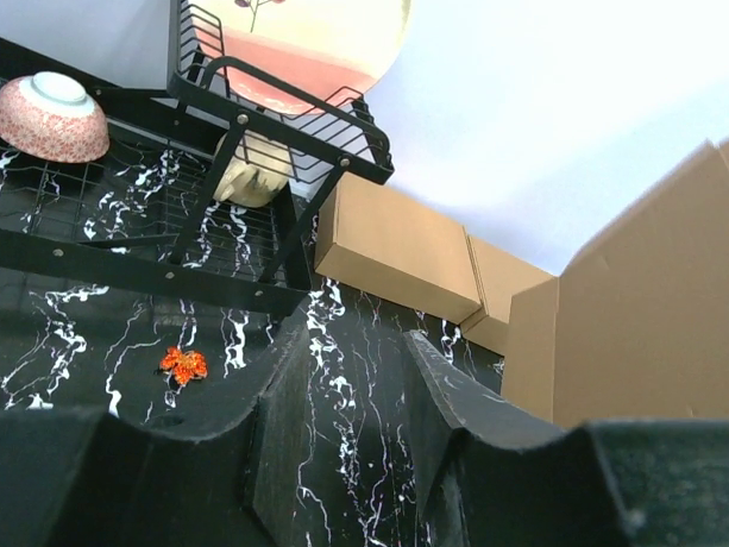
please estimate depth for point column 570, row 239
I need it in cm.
92.4
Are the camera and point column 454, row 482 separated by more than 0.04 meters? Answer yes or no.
yes
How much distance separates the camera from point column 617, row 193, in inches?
32.9
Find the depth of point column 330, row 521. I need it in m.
0.454
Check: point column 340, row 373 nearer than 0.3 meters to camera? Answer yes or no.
no
